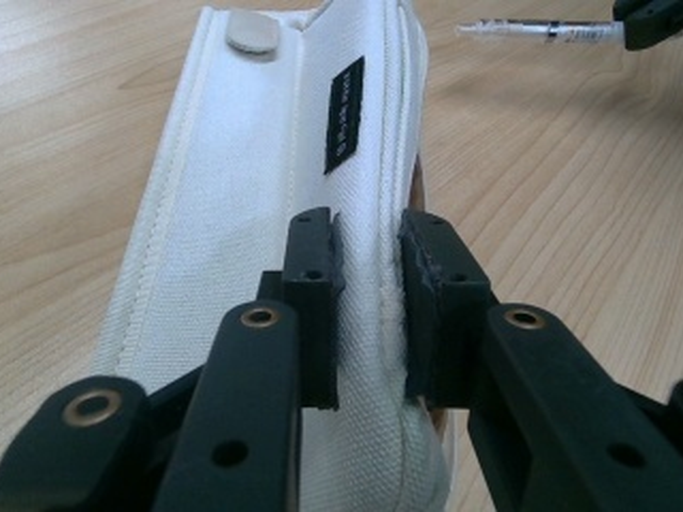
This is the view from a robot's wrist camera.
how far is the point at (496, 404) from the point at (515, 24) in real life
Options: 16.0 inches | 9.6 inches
9.6 inches
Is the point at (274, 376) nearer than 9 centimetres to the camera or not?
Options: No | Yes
Yes
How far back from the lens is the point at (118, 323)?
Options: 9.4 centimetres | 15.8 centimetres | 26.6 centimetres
15.8 centimetres
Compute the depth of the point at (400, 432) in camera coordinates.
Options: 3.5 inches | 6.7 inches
3.5 inches
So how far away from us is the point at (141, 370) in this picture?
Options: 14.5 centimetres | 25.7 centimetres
14.5 centimetres
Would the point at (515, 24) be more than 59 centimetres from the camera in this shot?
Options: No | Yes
No
